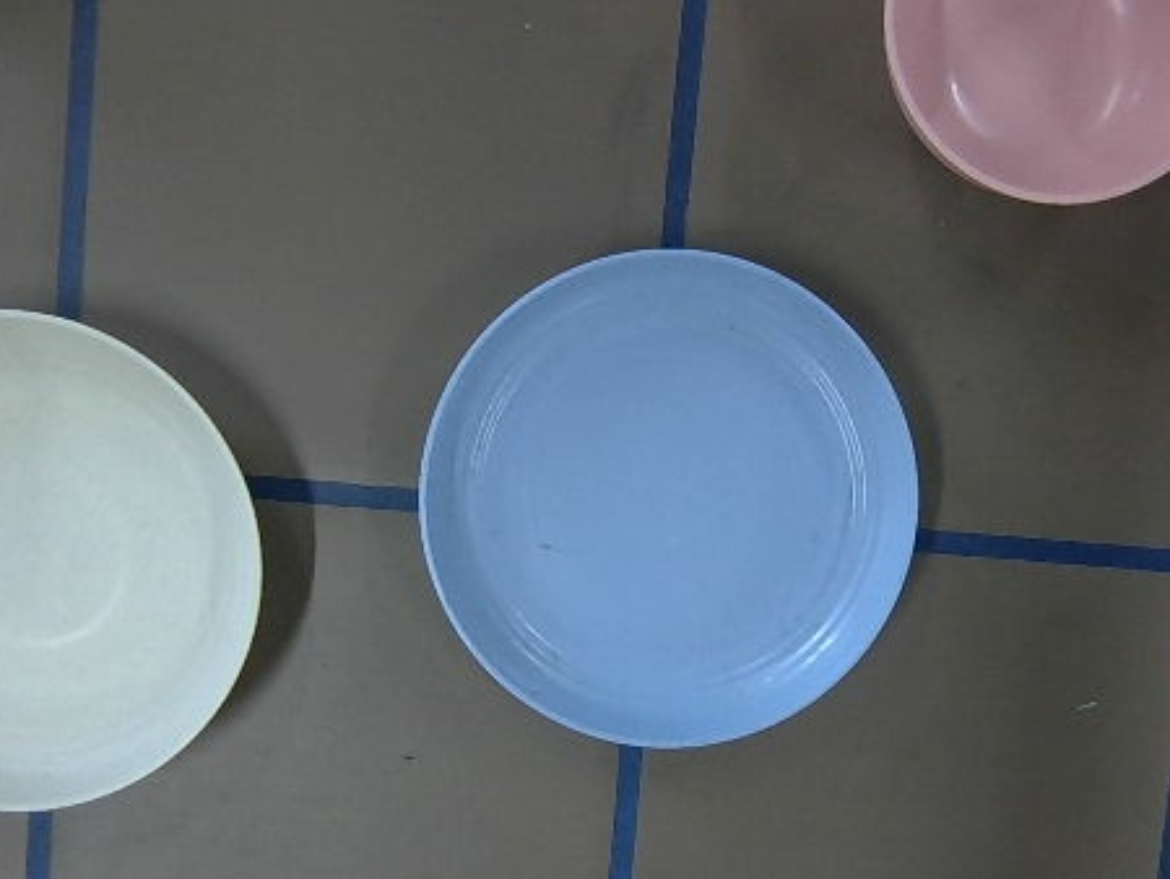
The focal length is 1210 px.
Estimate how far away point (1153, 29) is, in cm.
47.5
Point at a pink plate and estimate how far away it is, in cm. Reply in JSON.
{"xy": [1069, 29], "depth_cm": 48.8}
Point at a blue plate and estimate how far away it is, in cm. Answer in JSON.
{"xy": [669, 472], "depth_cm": 50.5}
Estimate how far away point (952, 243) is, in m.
0.51
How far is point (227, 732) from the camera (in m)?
0.51
